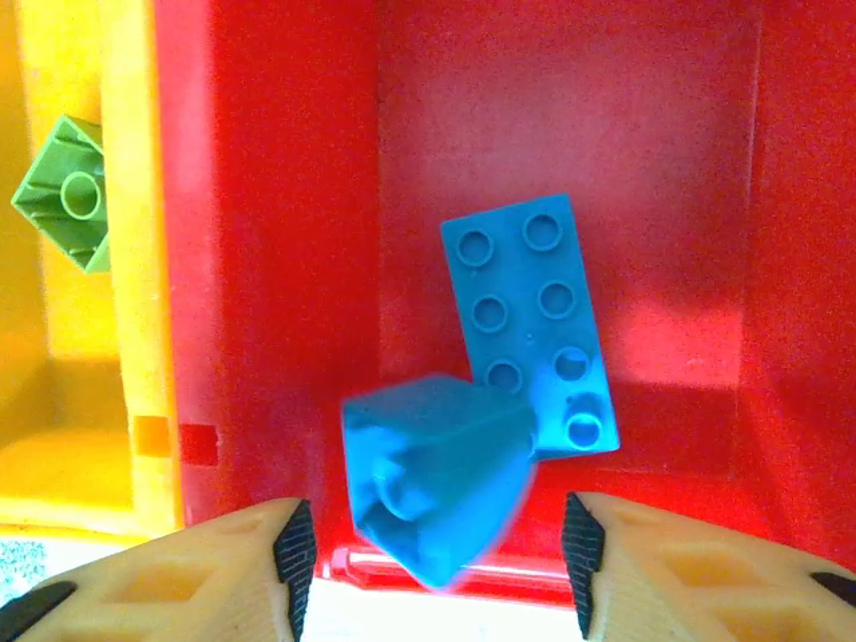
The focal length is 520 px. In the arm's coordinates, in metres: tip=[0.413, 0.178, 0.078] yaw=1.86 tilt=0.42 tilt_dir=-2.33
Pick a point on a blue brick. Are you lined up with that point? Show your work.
Blue brick: pixel (428, 488)
Going straight down, the gripper lands at: (439, 517)
Error right in the image ≈ -0.002 m
Error up in the image ≈ 0.005 m
Image right, in the arm's axes = (cos(yaw), sin(yaw)) = (cos(1.86), sin(1.86)) = (-0.285, 0.958)
Image up, in the arm's axes = (-sin(yaw), cos(yaw)) = (-0.958, -0.285)
Move = error right × image right + error up × image up = -0.002 × (-0.285, 0.958) + 0.005 × (-0.958, -0.285) = (-0.004, -0.003) m
Goal = tip + move = (0.413, 0.178) + (-0.004, -0.003) = (0.409, 0.175) m
Length of the move = √((-0.004)² + (-0.003)²) = 0.005 m
Lined up (within 0.02 m)? 0.005 < 0.02, so yes
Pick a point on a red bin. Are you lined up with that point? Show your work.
Red bin: pixel (669, 161)
Going straight down, the gripper lands at: (439, 517)
Error right in the image ≈ 0.050 m
Error up in the image ≈ 0.072 m
Image right, in the arm's axes = (cos(yaw), sin(yaw)) = (cos(1.86), sin(1.86)) = (-0.285, 0.958)
Image up, in the arm's axes = (-sin(yaw), cos(yaw)) = (-0.958, -0.285)
Move = error right × image right + error up × image up = 0.050 × (-0.285, 0.958) + 0.072 × (-0.958, -0.285) = (-0.083, 0.027) m
Goal = tip + move = (0.413, 0.178) + (-0.083, 0.027) = (0.330, 0.205) m
Length of the move = √((-0.083)² + 0.027²) = 0.087 m
Lined up (within 0.02 m)? 0.087 ≥ 0.02, so no
